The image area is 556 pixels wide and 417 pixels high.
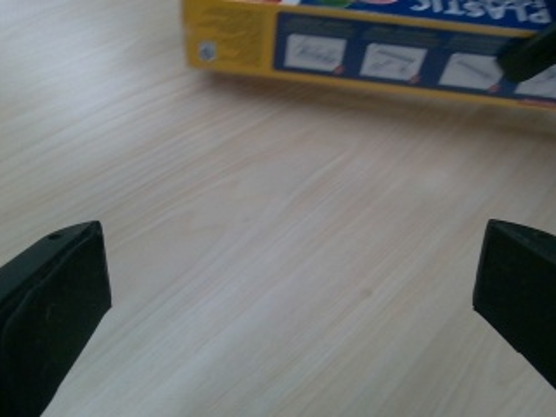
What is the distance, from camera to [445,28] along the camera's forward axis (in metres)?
0.244

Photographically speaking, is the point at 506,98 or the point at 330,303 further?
the point at 506,98

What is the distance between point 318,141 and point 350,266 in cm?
10.1

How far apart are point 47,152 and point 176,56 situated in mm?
133

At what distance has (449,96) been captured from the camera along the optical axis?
0.902 feet

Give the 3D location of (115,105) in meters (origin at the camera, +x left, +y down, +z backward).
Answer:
(0.122, -0.077, -0.274)

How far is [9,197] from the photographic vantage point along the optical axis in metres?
0.222

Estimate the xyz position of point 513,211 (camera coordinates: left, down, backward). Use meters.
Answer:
(-0.166, 0.002, -0.277)

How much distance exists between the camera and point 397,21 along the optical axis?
24.3cm

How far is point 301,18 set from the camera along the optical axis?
0.248 m

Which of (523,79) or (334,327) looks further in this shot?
(523,79)

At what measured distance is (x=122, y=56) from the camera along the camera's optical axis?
11.91 inches

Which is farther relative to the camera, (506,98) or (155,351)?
(506,98)

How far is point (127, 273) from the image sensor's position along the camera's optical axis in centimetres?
20.9

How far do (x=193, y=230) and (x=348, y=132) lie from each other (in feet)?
0.469

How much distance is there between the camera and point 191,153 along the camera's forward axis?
0.857ft

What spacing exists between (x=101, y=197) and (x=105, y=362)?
10.1 centimetres

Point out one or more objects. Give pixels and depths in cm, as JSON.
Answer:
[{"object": "food wrap box", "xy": [409, 52], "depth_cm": 25.6}]
